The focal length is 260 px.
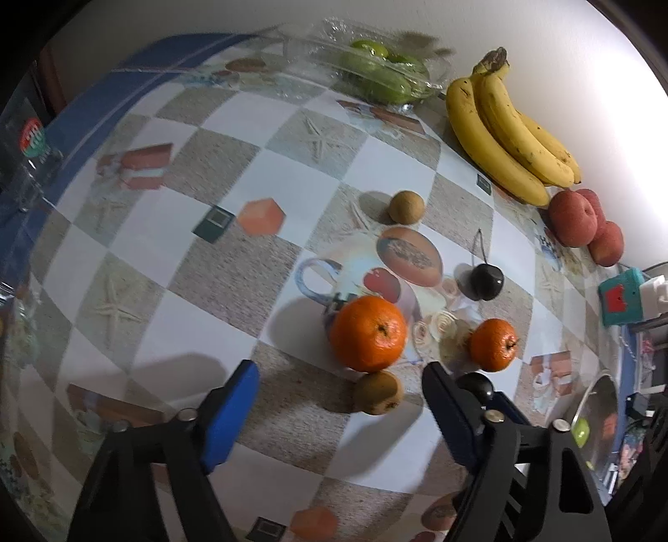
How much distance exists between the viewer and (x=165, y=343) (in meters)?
0.125

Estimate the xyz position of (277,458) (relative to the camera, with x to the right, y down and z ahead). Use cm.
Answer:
(-3.5, 9.5, 12.3)

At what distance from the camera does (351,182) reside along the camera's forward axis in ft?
0.580

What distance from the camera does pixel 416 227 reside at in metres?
0.180

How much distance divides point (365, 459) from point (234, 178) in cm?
20.6

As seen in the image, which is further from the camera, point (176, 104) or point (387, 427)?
point (176, 104)

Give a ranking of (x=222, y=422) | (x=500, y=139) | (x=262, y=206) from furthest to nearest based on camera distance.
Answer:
(x=500, y=139)
(x=262, y=206)
(x=222, y=422)

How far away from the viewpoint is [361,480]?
0.419ft

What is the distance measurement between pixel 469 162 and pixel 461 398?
0.802 ft

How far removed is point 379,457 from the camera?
0.134 m

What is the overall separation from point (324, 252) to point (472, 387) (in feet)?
0.422

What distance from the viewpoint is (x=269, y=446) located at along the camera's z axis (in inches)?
4.87

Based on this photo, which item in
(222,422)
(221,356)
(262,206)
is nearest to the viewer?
(222,422)

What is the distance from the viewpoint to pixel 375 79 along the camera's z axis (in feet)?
0.606

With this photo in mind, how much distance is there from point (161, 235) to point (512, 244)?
0.290 meters

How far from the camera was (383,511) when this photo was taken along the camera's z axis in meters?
0.123

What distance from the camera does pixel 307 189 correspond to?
168 millimetres

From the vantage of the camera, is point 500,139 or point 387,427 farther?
point 500,139

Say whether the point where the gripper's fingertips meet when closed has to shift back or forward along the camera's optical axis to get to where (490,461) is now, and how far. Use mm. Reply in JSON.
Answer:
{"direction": "back", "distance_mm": 79}

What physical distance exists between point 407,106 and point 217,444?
0.323 metres

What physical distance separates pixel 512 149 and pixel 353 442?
298 millimetres

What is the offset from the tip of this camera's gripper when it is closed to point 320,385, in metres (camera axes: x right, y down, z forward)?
(-0.010, 0.018, 0.009)

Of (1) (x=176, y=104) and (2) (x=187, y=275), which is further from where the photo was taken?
(1) (x=176, y=104)

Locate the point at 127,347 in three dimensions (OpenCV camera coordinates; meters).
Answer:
(-0.132, 0.033, 0.117)

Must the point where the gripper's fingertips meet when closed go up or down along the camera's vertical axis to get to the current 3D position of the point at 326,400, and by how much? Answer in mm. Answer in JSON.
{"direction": "down", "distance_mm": 27}

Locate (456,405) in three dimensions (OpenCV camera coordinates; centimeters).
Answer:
(4.3, 4.1, 8.1)

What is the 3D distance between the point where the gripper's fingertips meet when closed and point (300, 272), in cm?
5.7
